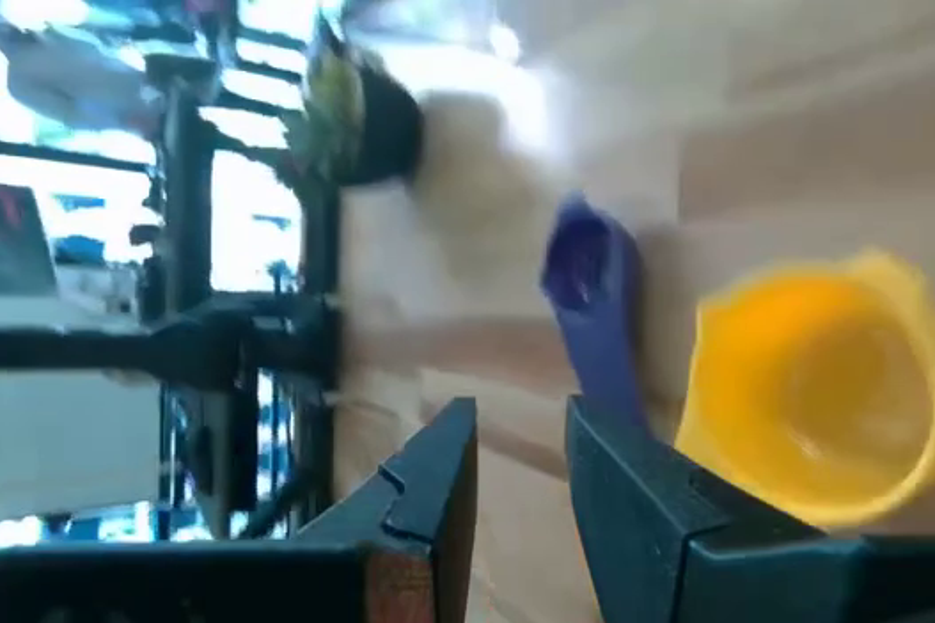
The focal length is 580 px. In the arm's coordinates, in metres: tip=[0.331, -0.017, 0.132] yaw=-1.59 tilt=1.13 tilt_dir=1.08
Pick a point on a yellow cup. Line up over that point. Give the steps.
Yellow cup: pixel (825, 400)
Where the gripper would land: (908, 398)
Error right in the picture ≈ -0.024 m
Error up in the picture ≈ -0.002 m
Picture right, in the arm's axes = (cos(yaw), sin(yaw)) = (cos(-1.59), sin(-1.59)) = (-0.019, -1.000)
Picture up, in the arm's axes = (-sin(yaw), cos(yaw)) = (1.000, -0.019)
Move = error right × picture right + error up × picture up = -0.024 × (-0.019, -1.000) + (-0.002) × (1.000, -0.019) = (-0.002, 0.024) m
New position = tip + move = (0.331, -0.017) + (-0.002, 0.024) = (0.329, 0.007) m
Length of the move = √((-0.002)² + 0.024²) = 0.024 m
Lined up already (within 0.02 m)? 0.024 ≥ 0.02, so no
